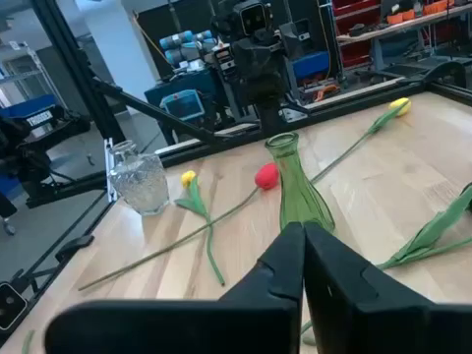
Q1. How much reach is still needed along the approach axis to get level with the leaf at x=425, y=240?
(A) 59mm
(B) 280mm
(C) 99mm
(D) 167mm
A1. (D)

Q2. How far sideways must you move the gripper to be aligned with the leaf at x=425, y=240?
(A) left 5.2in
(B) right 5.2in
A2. (B)

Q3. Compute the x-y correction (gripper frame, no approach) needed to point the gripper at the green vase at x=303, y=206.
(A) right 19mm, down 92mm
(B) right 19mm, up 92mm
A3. (A)

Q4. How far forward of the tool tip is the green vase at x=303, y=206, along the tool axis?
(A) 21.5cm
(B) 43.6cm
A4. (A)

